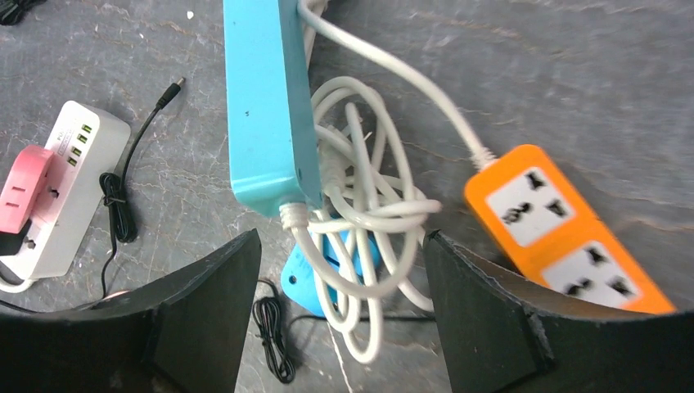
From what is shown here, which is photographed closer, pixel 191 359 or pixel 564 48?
pixel 191 359

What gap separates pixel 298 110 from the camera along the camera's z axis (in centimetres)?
17.1

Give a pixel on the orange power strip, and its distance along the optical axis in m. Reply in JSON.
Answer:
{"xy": [564, 229], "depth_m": 0.189}

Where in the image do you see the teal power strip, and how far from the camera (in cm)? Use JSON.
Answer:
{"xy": [261, 106], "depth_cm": 16.2}

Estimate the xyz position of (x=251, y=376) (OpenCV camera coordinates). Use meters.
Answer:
(-0.071, 0.136, 0.269)

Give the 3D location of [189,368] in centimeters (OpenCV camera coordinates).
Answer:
(-3.6, 3.9, 8.1)

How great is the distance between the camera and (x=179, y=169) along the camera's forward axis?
0.30m

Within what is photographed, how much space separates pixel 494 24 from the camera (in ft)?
0.78

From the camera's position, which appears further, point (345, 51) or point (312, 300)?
point (345, 51)

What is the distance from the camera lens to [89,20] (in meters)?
0.35

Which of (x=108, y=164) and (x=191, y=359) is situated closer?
(x=191, y=359)

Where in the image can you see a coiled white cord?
(361,205)

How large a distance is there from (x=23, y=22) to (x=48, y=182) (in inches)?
8.18

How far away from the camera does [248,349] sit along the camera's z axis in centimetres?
27.1

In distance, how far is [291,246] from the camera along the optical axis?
268mm

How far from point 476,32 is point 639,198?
0.15 metres

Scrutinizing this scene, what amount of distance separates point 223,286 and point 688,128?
0.26 metres

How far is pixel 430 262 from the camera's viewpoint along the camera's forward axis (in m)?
0.14

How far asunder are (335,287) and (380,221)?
0.04m

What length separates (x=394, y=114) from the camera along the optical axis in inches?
9.98
